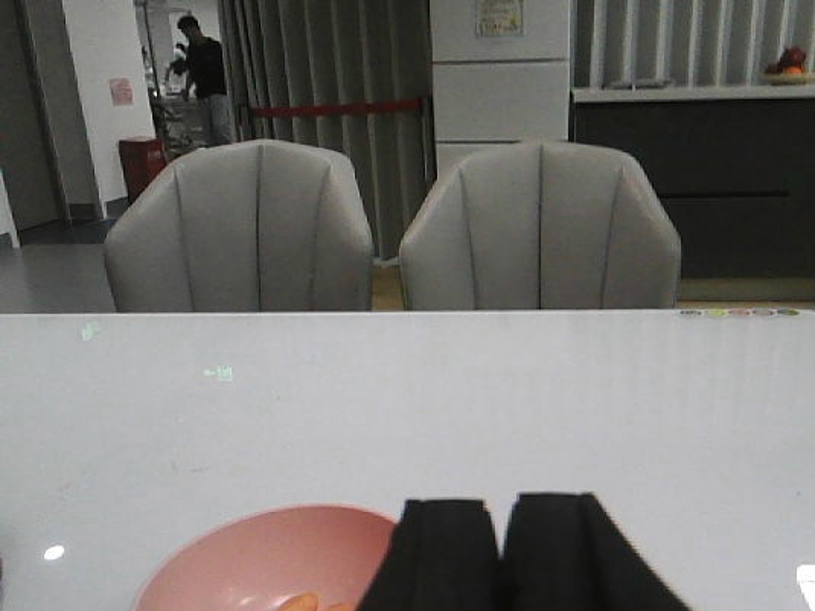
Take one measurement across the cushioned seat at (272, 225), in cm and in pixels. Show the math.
Actual size ≈ 41.7 cm
Endpoints: (114, 226), (367, 225)
Size in the image = sqrt((367 - 114)^2 + (226 - 225)^2) = 253 px
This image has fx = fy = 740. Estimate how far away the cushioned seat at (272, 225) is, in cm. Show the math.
Distance from the camera = focal length * actual size / size in the image = 740 * 41.7 / 253 = 122.0 cm
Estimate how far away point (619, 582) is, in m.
0.09
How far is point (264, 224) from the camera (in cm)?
132.8
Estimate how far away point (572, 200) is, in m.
1.26
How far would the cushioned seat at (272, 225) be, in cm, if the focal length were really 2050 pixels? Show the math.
Distance from the camera = focal length * actual size / size in the image = 2050 * 41.7 / 253 = 337.9 cm
